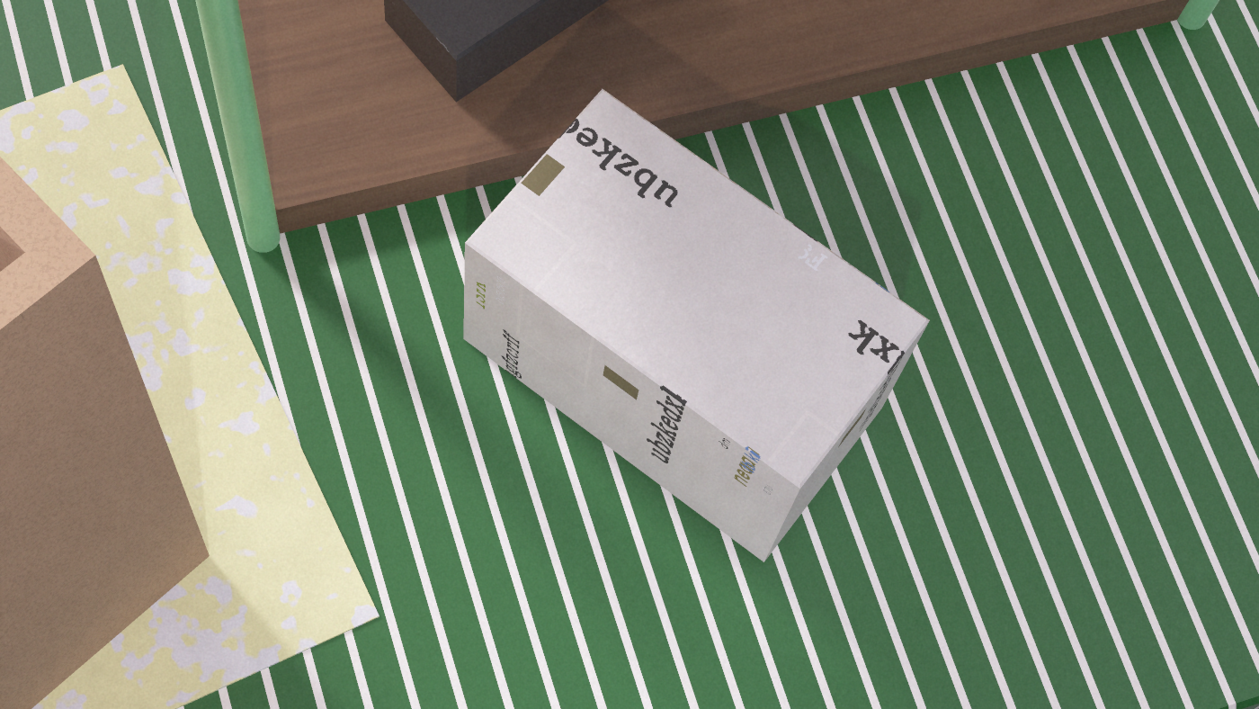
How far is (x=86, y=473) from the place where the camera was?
0.52 m

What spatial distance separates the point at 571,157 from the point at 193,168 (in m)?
0.14

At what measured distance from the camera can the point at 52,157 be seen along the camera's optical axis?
682 mm

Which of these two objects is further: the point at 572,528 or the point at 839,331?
the point at 572,528

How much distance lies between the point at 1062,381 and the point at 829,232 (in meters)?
0.09

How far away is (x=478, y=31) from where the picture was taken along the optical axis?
0.66 metres

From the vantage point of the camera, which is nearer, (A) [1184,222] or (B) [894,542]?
(B) [894,542]

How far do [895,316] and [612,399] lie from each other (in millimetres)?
88

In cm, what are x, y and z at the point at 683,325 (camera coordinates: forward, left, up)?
(59.7, -1.5, 0.8)

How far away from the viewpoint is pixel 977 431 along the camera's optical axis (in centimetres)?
67.3

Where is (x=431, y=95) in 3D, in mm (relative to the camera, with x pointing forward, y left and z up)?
(683, 65, 85)

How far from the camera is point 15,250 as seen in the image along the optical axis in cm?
44.0

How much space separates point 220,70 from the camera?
56.7 centimetres

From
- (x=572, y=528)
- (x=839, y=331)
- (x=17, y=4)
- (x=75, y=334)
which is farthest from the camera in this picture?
(x=17, y=4)

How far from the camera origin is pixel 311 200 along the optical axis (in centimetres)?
66.6

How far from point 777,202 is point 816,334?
108 mm

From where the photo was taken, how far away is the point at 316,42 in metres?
0.69
